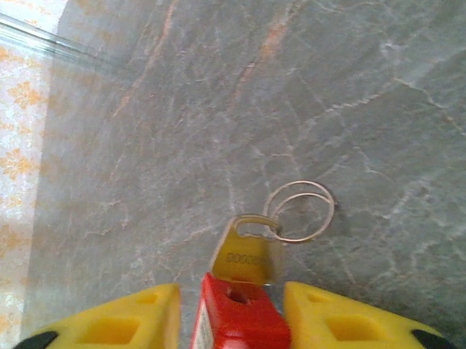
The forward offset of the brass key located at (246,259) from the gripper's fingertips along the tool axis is 1.4 cm.
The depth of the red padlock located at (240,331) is 7.7 cm.
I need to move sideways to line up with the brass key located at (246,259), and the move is 0.5 cm right.
